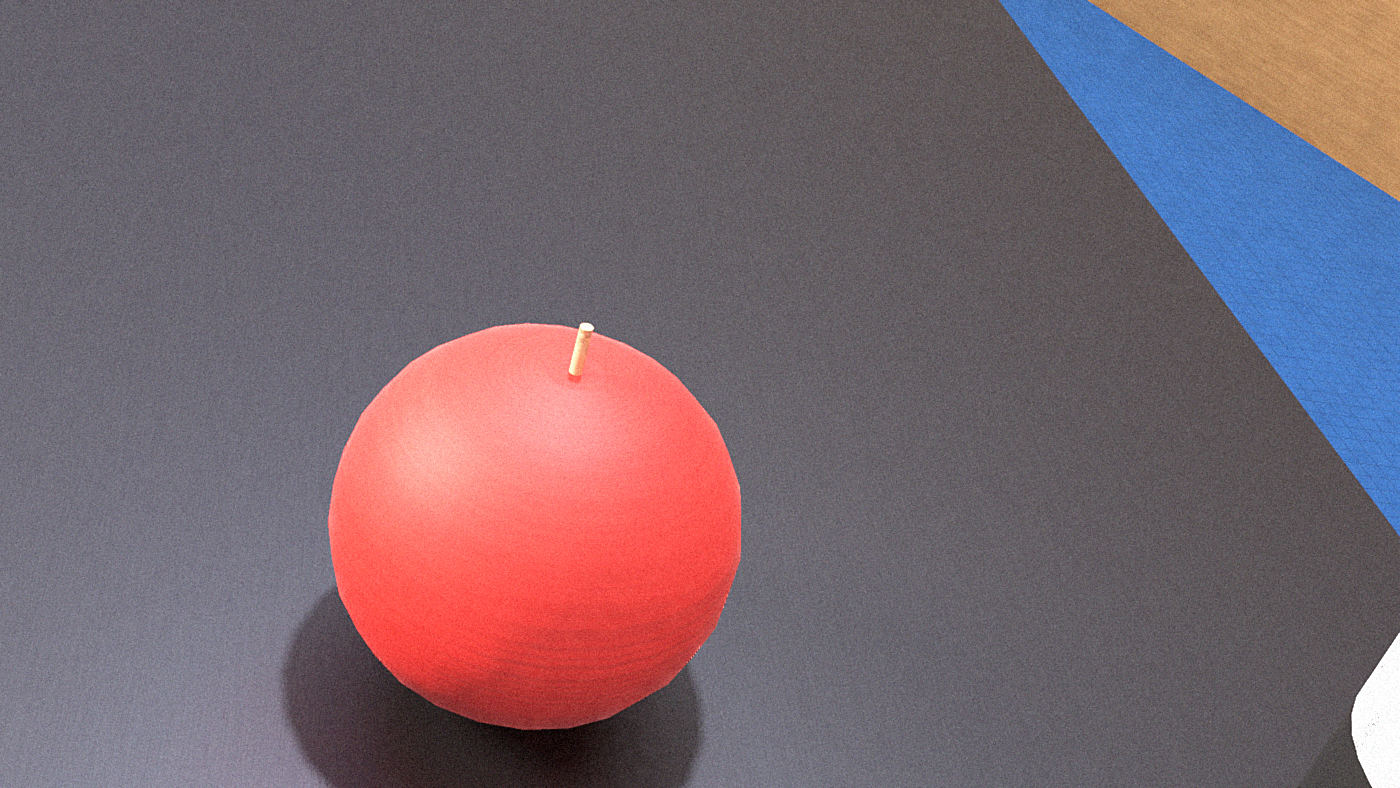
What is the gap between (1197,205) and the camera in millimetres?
3051

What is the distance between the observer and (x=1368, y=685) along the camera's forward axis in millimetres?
327

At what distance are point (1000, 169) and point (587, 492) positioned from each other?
379mm

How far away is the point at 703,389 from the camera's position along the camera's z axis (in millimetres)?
441

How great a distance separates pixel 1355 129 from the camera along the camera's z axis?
134.02 inches

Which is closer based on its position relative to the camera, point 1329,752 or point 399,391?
point 399,391

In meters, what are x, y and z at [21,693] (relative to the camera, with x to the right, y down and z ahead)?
(-0.128, 0.057, 0.300)

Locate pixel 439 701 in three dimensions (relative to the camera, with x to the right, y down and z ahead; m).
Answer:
(-0.049, 0.058, 0.300)

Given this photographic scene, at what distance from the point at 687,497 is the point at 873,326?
0.697ft

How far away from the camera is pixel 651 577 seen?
286 millimetres

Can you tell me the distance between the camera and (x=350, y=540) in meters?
0.293

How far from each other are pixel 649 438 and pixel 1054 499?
0.184 metres

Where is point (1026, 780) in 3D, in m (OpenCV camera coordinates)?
(0.071, 0.085, 0.347)

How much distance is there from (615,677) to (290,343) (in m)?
0.163

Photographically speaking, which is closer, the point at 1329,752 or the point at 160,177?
the point at 1329,752

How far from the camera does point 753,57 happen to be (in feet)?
2.131

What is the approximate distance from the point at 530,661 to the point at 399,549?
0.101 feet

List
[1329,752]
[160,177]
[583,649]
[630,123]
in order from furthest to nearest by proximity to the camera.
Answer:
[630,123]
[160,177]
[1329,752]
[583,649]

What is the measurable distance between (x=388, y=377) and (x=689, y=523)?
14.5 centimetres

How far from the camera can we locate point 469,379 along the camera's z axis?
29.3 centimetres

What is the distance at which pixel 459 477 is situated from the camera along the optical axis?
0.920ft

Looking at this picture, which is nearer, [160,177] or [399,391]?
[399,391]

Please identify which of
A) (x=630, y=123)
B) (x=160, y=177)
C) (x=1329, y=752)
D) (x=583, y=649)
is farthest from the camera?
(x=630, y=123)
